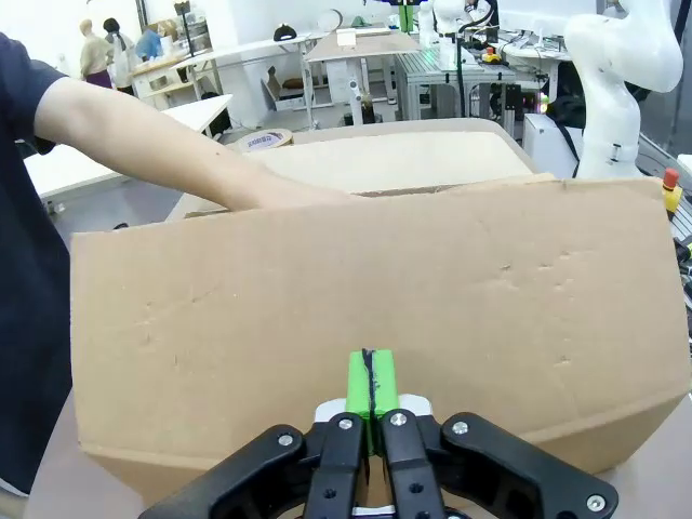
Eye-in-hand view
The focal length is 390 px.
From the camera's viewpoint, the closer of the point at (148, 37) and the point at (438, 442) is the point at (438, 442).
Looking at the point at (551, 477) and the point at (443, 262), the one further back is the point at (443, 262).
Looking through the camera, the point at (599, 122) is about 552 mm away.
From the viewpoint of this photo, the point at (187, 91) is 3479 mm away.
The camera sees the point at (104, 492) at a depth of 240 mm.
